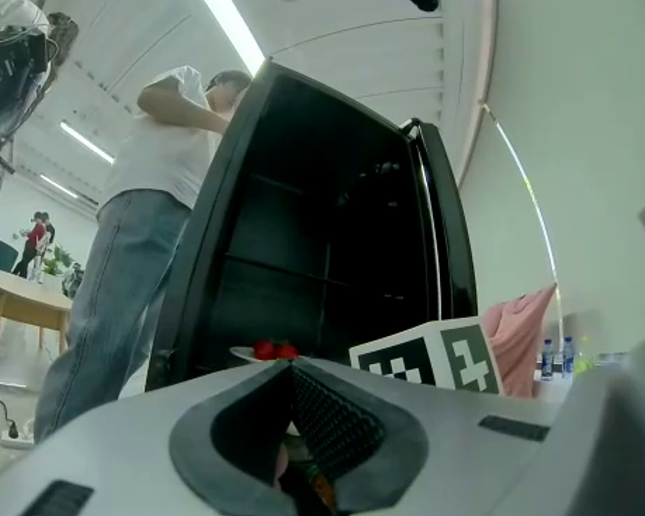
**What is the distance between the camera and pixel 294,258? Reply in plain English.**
Approximately 557 mm.

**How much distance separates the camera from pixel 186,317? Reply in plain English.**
156 mm or so.

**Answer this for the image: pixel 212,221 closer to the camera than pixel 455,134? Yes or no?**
yes

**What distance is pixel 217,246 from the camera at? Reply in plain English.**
Its depth is about 192 mm.

